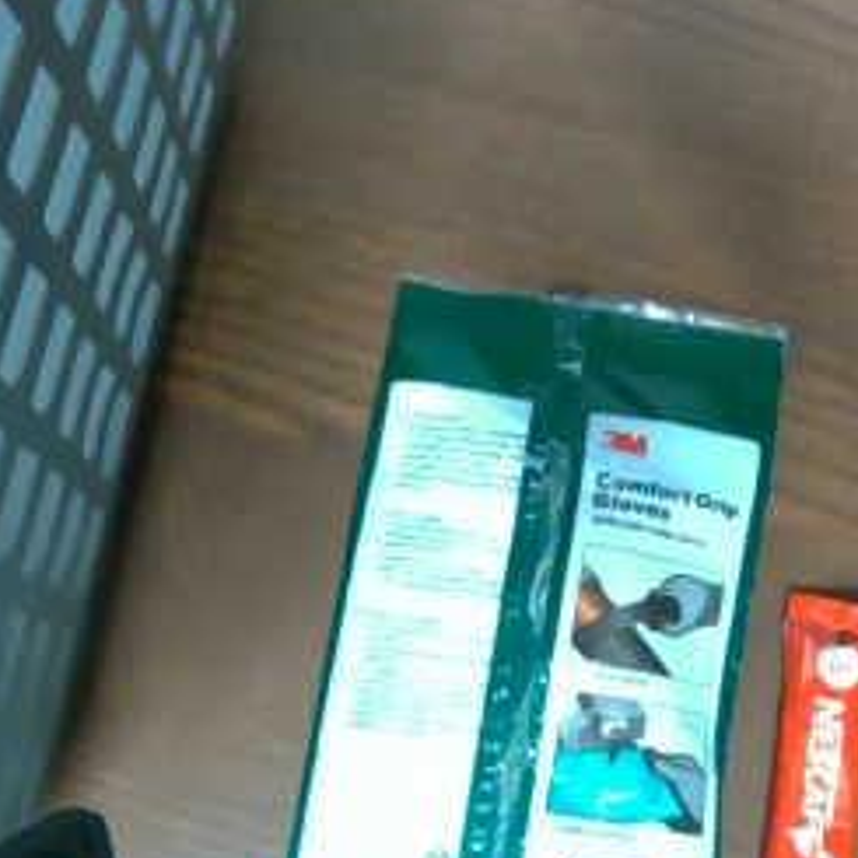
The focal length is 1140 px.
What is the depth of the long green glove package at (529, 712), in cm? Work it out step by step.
Physical span ≈ 13.0 cm
Edges: (324, 689), (724, 735)
Span in the image = sqrt((724 - 324)^2 + (735 - 689)^2) = 403 px
Distance = focal length * physical span / span in the image = 1140 * 13.0 / 403 = 36.8 cm
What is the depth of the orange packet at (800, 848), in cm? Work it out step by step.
Physical span ≈ 2.9 cm
Edges: (764, 845), (855, 855)
Span in the image = sqrt((855 - 764)^2 + (855 - 845)^2) = 92 px
Distance = focal length * physical span / span in the image = 1140 * 2.9 / 92 = 35.9 cm
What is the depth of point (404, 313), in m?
0.404
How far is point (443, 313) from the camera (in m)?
0.404
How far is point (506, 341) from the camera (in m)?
0.400
